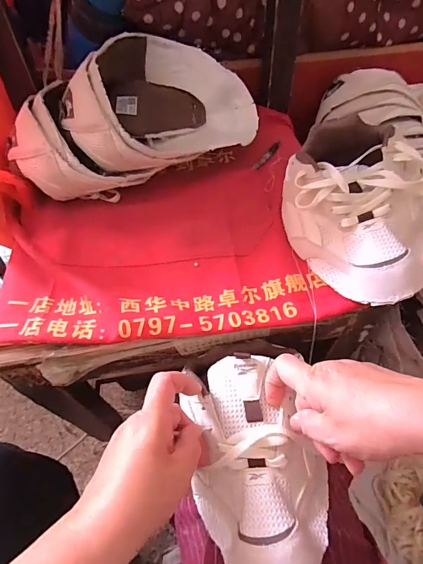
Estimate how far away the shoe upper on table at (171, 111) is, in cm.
43.6
